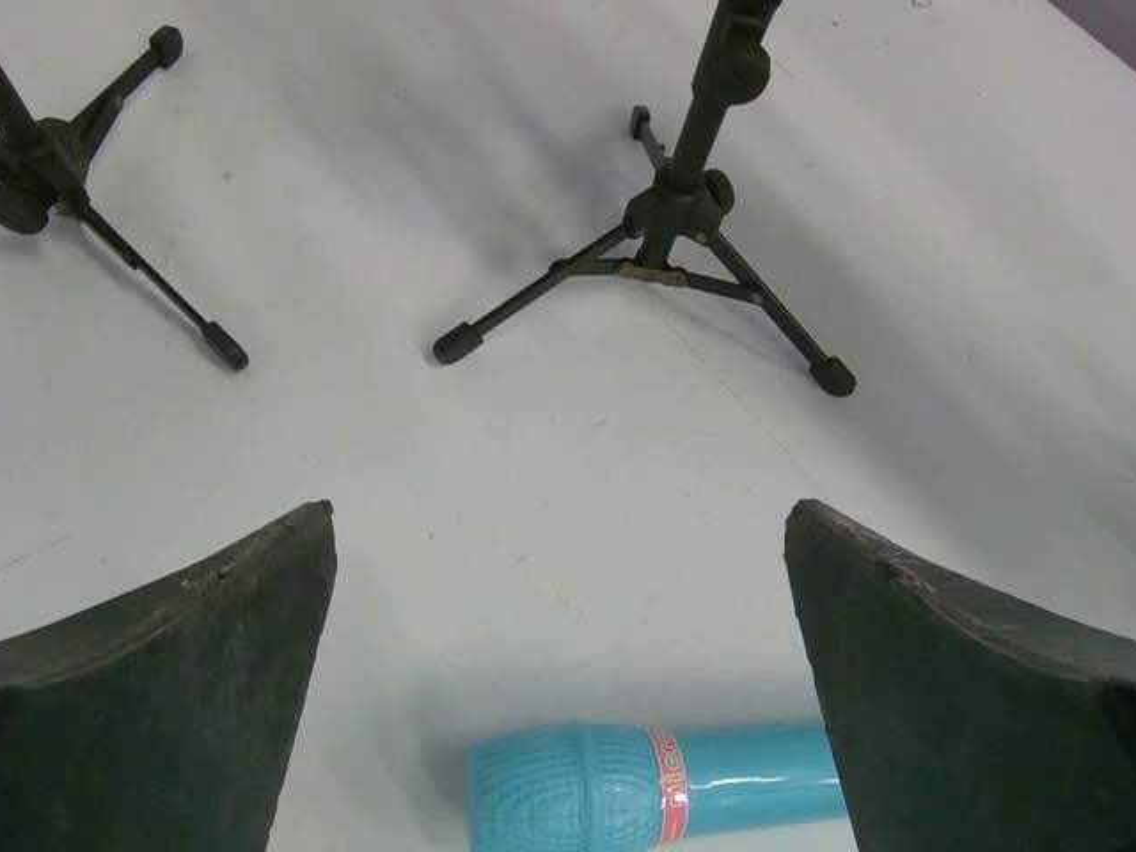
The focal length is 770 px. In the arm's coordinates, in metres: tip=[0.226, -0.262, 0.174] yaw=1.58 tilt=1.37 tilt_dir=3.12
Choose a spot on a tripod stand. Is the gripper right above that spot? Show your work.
Tripod stand: at (27, 181)
Where the gripper would land: (502, 680)
Error right in the picture ≈ -0.212 m
Error up in the picture ≈ 0.193 m
Picture right, in the arm's axes = (cos(yaw), sin(yaw)) = (cos(1.58), sin(1.58)) = (-0.009, 1.000)
Picture up, in the arm's axes = (-sin(yaw), cos(yaw)) = (-1.000, -0.009)
Move = error right × picture right + error up × picture up = -0.212 × (-0.009, 1.000) + 0.193 × (-1.000, -0.009) = (-0.191, -0.214) m
New position = tip + move = (0.226, -0.262) + (-0.191, -0.214) = (0.035, -0.476) m
Distance to move = √((-0.191)² + (-0.214)²) = 0.287 m
Lined up (within 0.02 m)? 0.287 ≥ 0.02, so no
